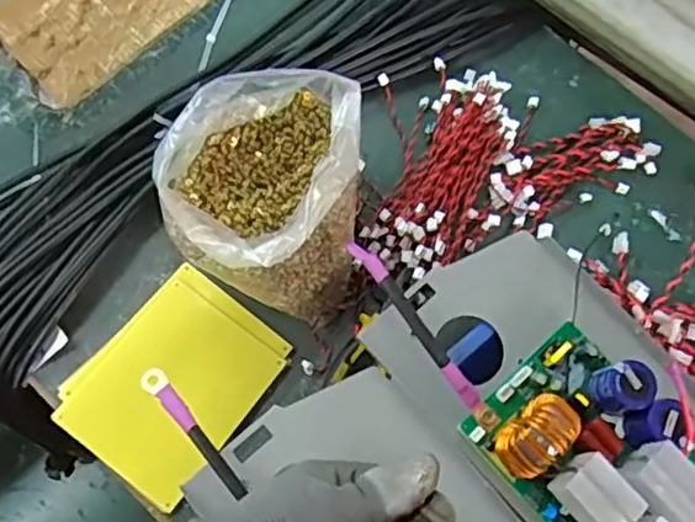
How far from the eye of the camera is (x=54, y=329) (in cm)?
60.2

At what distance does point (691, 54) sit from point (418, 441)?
429 mm

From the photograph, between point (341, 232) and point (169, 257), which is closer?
point (341, 232)

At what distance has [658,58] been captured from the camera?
66.4cm

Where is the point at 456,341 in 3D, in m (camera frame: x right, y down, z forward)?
(0.085, 0.063, 0.559)

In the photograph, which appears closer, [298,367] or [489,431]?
[489,431]

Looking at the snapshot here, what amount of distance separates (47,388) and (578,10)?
0.602 meters

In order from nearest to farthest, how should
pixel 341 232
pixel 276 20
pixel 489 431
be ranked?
pixel 489 431
pixel 341 232
pixel 276 20

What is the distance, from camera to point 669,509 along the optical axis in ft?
1.468

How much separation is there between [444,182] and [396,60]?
143mm

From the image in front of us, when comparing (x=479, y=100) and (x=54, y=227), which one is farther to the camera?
(x=479, y=100)

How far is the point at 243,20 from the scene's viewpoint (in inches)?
28.26

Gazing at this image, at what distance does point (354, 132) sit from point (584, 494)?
0.300 m

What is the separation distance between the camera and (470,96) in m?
0.692

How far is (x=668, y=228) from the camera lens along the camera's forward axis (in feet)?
2.251

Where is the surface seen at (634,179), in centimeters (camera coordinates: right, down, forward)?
(27.8, -7.9, 69.6)

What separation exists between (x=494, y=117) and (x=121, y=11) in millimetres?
385

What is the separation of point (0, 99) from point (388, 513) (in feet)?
1.840

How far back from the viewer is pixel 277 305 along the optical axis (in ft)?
1.967

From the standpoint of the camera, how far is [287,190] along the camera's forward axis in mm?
589

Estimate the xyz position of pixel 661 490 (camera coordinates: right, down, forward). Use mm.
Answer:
(197, 144, 450)

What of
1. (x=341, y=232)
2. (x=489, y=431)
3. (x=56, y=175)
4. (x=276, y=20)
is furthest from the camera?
(x=276, y=20)

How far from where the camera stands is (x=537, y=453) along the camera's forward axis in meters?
0.474
